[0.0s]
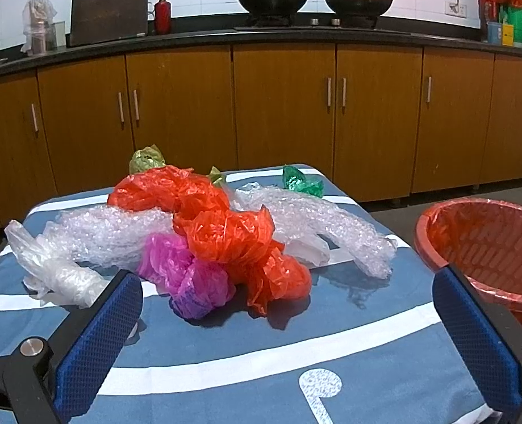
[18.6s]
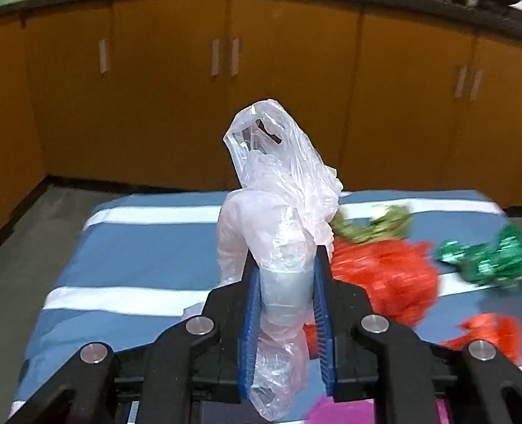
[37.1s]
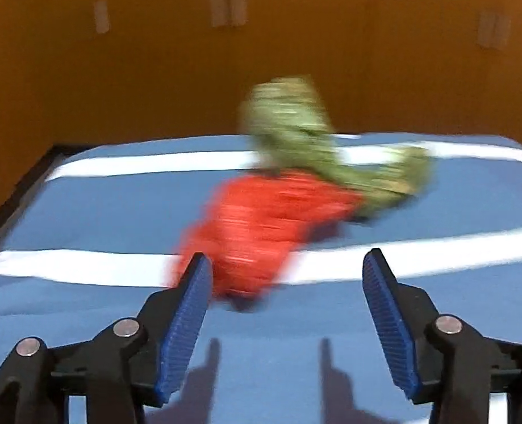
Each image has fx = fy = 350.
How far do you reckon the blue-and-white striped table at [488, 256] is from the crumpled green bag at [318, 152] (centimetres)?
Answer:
15.7 centimetres.
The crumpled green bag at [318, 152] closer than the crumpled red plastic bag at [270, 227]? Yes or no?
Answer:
No.
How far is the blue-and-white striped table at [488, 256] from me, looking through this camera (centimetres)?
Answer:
22.7 centimetres.
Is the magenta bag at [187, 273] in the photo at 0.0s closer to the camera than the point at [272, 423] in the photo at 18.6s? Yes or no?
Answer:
No.
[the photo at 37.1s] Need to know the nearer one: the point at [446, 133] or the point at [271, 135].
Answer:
The point at [271, 135].
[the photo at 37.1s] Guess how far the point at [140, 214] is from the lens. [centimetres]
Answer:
28.1 centimetres.
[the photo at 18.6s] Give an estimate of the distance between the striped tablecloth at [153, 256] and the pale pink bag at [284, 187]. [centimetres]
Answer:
24.9 centimetres.
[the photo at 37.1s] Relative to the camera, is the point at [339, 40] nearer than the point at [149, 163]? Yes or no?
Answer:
No.
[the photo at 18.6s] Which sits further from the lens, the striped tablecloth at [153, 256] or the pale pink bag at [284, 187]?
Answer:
The striped tablecloth.
